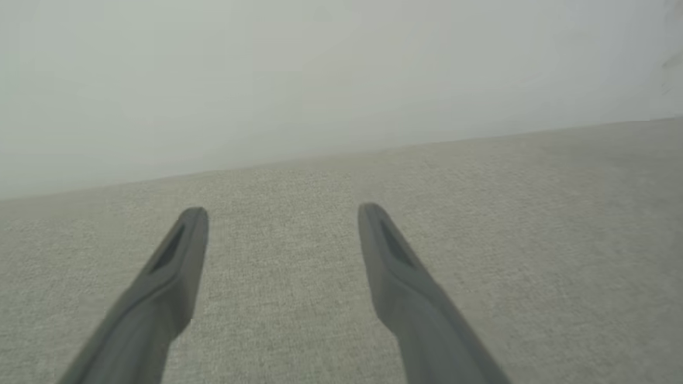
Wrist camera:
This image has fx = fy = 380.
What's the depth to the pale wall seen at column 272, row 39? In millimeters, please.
I'd estimate 464 mm.
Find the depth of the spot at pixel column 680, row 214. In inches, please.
Around 10.7 in.
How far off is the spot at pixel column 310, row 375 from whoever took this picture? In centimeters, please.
16.6 cm or so.
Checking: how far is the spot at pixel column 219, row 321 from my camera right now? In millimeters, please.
It's about 188 mm away.
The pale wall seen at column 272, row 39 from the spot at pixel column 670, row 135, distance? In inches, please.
Somewhere around 17.7 in.
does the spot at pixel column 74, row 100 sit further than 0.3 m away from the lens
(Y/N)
Y
